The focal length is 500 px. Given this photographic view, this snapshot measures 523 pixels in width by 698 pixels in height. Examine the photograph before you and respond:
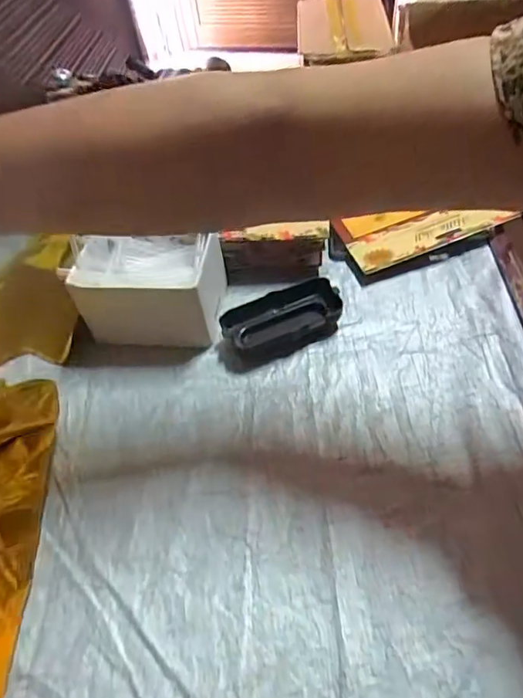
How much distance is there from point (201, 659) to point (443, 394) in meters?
0.255

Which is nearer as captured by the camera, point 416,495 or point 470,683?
point 470,683

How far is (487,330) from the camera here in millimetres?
435

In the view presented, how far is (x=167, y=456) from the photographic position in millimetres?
409

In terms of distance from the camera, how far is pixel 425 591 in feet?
1.068

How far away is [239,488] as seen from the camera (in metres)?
0.387

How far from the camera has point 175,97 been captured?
0.250 meters

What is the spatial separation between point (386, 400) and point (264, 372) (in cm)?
10.7

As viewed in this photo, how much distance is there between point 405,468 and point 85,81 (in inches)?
36.95

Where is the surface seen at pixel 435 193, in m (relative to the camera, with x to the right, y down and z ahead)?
(0.095, -0.085, 0.265)

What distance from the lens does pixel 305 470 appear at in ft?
1.270

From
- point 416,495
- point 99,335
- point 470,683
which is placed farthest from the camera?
point 99,335

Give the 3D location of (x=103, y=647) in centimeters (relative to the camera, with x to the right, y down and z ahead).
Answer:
(-9.9, 18.8, 33.3)

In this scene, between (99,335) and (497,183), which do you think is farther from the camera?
(99,335)

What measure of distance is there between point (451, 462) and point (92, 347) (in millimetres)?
338

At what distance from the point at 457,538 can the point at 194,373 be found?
24.8 cm

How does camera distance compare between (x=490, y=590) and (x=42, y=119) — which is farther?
(x=490, y=590)

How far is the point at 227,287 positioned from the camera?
0.521m

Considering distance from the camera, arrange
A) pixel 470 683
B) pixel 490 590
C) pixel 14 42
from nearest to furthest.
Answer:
pixel 470 683 < pixel 490 590 < pixel 14 42

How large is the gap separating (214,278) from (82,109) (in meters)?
0.265

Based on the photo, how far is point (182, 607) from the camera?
341 millimetres

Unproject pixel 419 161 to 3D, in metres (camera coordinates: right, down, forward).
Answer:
(0.083, -0.098, 0.252)

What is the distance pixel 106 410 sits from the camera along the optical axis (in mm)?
438
